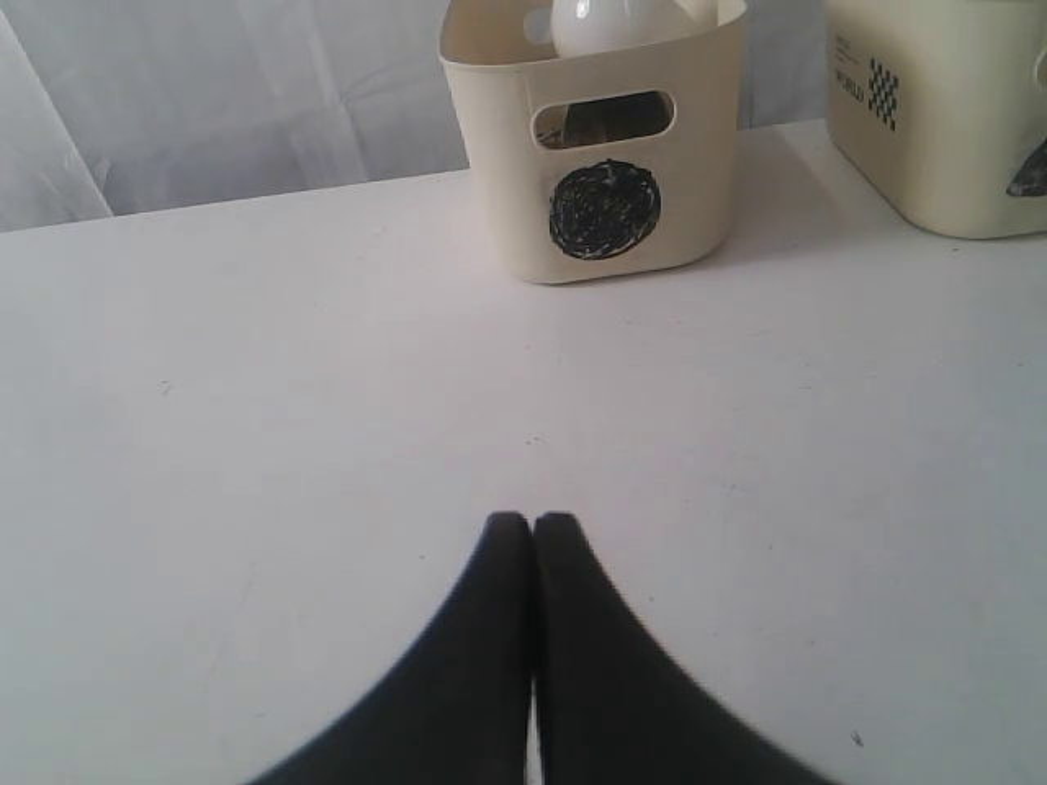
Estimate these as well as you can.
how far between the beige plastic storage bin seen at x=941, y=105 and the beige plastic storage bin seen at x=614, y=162 181 millimetres
